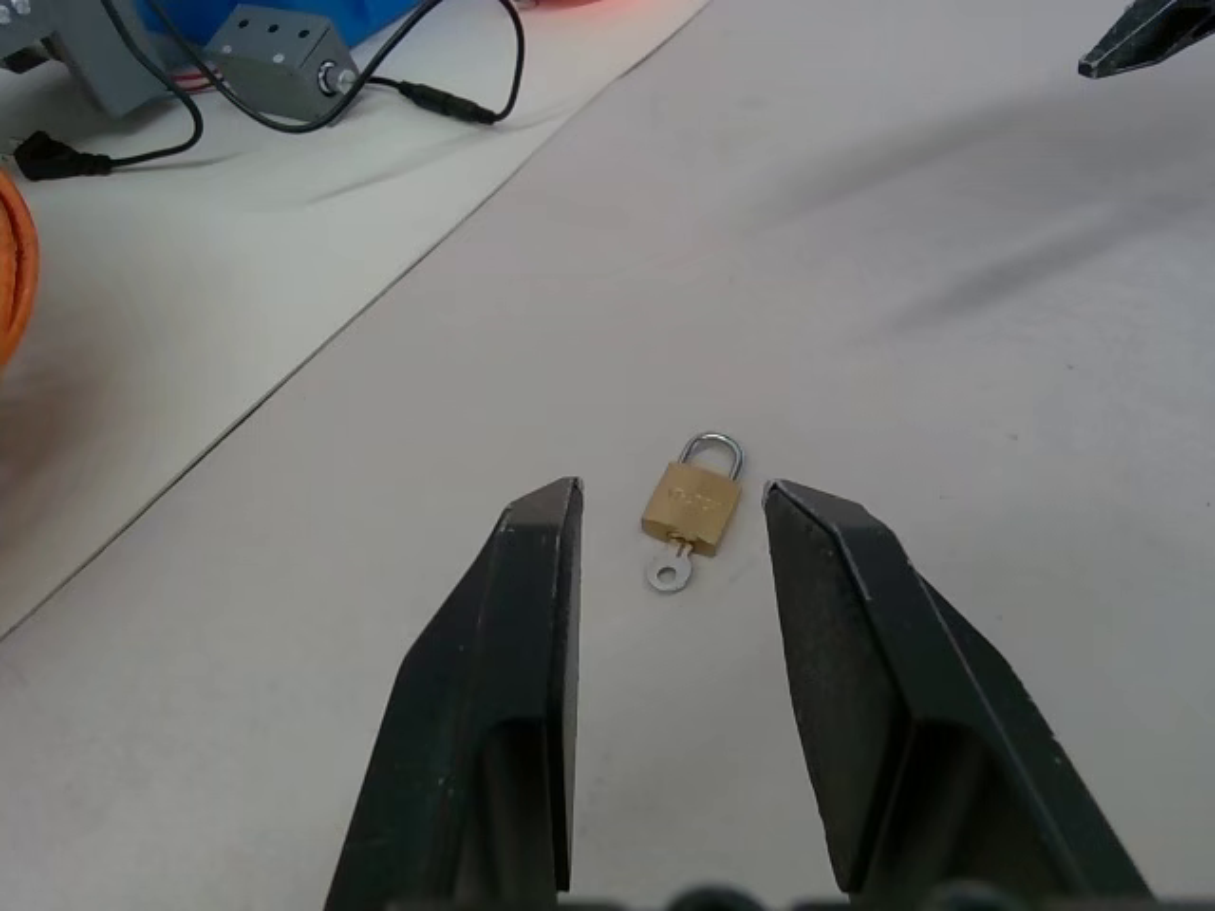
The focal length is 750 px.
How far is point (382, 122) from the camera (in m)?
0.383
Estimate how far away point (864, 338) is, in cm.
26.5
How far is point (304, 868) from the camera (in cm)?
17.1
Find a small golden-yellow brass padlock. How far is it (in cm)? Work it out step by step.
Pixel: (693, 501)
Edges: (665, 475), (734, 506)
Apparent size = √((734 − 665)² + (506 − 475)²) = 76 px
Physical size ≈ 2.2 cm
Distance from the camera = focal length × physical size ÷ apparent size = 750 × 2.2 ÷ 76 = 21.7 cm
